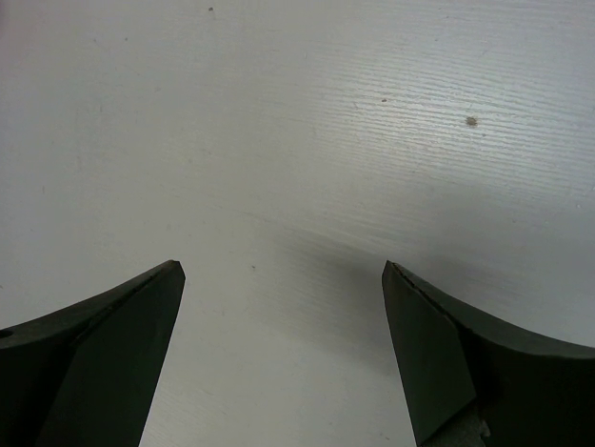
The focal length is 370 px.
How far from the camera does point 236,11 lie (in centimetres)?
27.6

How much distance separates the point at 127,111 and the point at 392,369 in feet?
1.007

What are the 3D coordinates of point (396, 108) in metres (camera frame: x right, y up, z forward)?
(0.064, 0.075, 0.242)

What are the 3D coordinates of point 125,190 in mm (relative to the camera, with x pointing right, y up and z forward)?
(-159, 31, 344)

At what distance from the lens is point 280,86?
0.889 ft

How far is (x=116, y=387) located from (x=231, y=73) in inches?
9.66

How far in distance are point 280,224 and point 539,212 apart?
17.0cm

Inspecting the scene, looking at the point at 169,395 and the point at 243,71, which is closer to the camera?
the point at 243,71

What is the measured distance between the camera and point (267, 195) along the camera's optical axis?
0.287 metres

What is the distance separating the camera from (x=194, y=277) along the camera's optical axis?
326 millimetres

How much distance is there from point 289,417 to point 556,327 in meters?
0.210

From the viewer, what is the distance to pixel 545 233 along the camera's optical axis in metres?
0.218

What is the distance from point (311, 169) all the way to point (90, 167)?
0.743ft

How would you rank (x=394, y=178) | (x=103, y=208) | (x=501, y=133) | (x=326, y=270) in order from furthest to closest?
(x=103, y=208), (x=326, y=270), (x=394, y=178), (x=501, y=133)

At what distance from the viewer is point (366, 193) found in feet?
0.844

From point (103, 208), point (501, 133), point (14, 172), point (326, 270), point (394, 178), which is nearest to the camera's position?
point (501, 133)

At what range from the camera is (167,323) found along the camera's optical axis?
0.132m

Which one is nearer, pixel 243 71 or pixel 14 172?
pixel 243 71

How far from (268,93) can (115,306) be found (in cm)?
21.6

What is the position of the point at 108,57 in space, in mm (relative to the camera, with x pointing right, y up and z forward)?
(-168, 147, 330)

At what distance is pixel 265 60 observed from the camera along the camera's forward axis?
0.273m

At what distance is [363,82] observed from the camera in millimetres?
248

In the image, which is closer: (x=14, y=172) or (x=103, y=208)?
(x=103, y=208)
